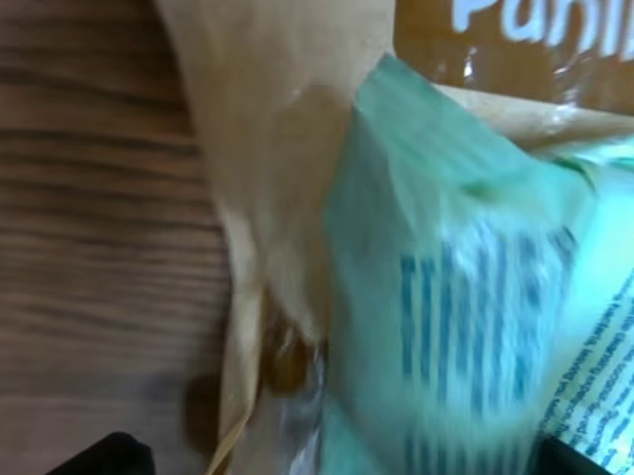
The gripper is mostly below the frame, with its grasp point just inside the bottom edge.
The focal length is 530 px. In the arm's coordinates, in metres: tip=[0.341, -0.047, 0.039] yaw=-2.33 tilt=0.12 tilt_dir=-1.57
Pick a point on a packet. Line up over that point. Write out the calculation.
Packet: at (280, 43)
Going straight down, the gripper lands at: (329, 462)
Error right in the picture ~ -0.008 m
Error up in the picture ~ 0.071 m
Picture right, in the arm's axes = (cos(yaw), sin(yaw)) = (cos(-2.33), sin(-2.33)) = (-0.688, -0.725)
Picture up, in the arm's axes = (-sin(yaw), cos(yaw)) = (0.725, -0.688)
Move = error right * picture right + error up * picture up = -0.008 * (-0.688, -0.725) + 0.071 * (0.725, -0.688) = (0.057, -0.043) m
New position = tip + move = (0.341, -0.047) + (0.057, -0.043) = (0.398, -0.090) m
Length of the move = sqrt(0.057**2 + (-0.043)**2) = 0.071 m
Lined up before moving (within 0.02 m)? 0.071 >= 0.02, so no
